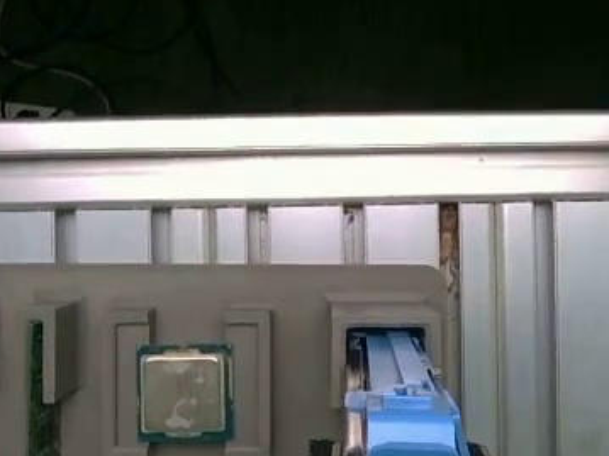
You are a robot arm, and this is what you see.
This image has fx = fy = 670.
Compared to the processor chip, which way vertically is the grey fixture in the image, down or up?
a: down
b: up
b: up

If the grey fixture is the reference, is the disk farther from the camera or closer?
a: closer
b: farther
a: closer

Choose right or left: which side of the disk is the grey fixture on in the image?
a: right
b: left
b: left

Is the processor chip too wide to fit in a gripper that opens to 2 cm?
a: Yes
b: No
a: Yes

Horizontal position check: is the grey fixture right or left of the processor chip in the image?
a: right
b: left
b: left

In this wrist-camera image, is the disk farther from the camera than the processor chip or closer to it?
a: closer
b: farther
a: closer

